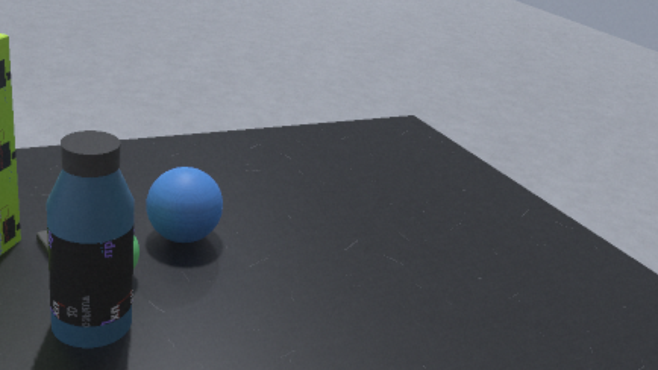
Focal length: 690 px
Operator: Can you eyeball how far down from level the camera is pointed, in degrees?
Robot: 27
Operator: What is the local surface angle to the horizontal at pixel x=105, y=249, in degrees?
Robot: 90
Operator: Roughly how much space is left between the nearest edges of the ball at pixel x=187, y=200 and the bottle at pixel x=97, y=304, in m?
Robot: 0.060
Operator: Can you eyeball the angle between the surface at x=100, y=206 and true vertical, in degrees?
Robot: 23
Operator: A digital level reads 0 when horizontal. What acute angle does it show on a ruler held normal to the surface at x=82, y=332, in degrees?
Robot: 1
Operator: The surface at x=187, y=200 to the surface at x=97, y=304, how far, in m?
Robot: 0.109
